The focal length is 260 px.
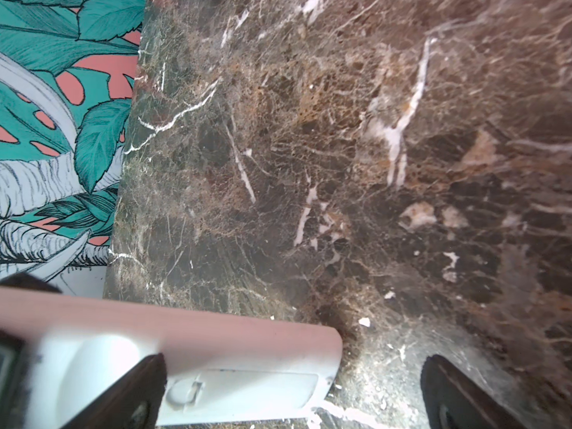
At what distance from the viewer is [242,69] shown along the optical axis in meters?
0.241

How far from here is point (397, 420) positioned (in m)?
0.124

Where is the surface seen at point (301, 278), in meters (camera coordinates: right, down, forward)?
(0.011, 0.040, 0.171)

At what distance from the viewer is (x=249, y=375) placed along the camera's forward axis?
115 millimetres

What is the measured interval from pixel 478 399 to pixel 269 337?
7.9 centimetres

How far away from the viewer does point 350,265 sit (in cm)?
14.9

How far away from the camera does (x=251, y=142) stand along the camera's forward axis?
221 mm

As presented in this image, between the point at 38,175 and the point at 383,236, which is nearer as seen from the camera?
the point at 383,236

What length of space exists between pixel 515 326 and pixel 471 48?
113 mm

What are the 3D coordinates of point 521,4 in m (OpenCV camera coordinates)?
(0.098, -0.082, 0.108)

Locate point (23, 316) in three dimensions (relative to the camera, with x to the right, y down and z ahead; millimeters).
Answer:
(-79, 29, 80)

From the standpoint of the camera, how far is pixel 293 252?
0.179 meters

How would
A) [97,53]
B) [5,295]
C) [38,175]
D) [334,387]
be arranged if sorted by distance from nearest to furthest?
[5,295], [334,387], [38,175], [97,53]

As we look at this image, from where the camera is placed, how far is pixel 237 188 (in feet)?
0.752

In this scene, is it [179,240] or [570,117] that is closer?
[570,117]

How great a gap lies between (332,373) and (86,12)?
61.8cm

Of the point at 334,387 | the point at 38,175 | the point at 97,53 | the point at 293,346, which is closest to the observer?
the point at 293,346

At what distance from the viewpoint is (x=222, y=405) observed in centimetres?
11.6

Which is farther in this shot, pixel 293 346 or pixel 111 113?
pixel 111 113

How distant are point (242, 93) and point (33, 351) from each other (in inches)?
8.38

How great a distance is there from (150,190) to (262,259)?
242mm

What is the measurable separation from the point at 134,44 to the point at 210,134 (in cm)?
38.6

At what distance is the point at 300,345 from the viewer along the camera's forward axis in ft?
0.417
